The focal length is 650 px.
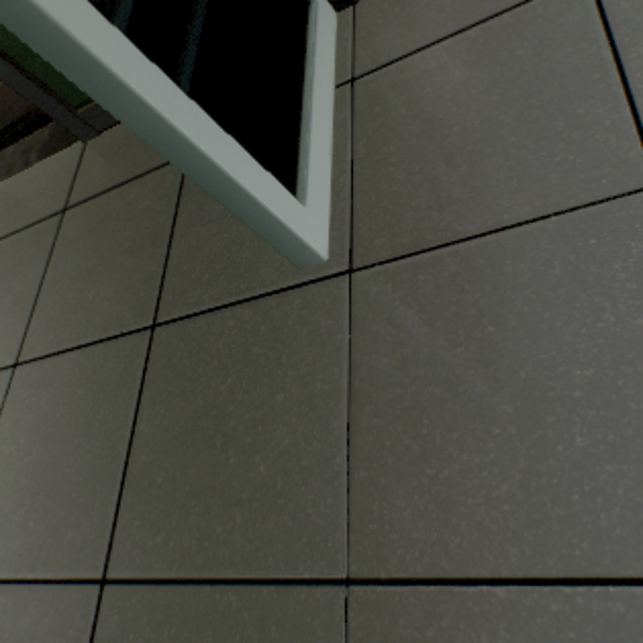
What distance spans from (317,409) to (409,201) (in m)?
0.40

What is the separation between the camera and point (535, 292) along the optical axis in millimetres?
985

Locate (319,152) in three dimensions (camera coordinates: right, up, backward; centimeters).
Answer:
(-1, 35, -130)

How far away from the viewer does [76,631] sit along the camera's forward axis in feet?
3.93

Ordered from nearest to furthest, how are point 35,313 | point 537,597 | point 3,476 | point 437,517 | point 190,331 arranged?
point 537,597 < point 437,517 < point 190,331 < point 3,476 < point 35,313

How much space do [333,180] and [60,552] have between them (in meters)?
0.90

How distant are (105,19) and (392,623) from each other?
2.90ft

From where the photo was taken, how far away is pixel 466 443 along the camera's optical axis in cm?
95

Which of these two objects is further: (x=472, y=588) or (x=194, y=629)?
(x=194, y=629)

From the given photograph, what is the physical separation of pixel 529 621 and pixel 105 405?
926 mm

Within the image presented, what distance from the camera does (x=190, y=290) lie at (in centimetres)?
141

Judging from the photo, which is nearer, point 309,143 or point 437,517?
point 437,517

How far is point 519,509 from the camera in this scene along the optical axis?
2.91 ft

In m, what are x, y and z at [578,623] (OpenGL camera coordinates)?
(0.28, -0.33, -0.81)

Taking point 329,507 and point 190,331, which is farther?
point 190,331

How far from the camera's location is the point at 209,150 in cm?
97

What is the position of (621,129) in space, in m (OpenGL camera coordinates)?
(0.46, 0.30, -1.01)

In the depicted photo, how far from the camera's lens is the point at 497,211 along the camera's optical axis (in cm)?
107

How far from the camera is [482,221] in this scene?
1082mm

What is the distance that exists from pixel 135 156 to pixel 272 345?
0.90 m

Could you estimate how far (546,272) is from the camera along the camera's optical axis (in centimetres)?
99

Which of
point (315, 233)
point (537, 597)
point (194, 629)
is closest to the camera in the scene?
point (537, 597)

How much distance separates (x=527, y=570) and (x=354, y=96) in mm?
964
